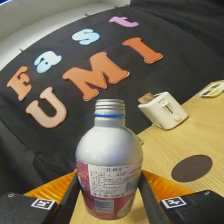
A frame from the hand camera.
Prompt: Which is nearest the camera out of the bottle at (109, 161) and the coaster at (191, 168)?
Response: The bottle is closer.

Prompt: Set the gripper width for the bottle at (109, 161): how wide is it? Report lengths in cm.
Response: Close to 5.7 centimetres.

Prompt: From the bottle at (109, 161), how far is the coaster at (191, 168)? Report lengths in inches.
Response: About 9.2 inches, straight-line.

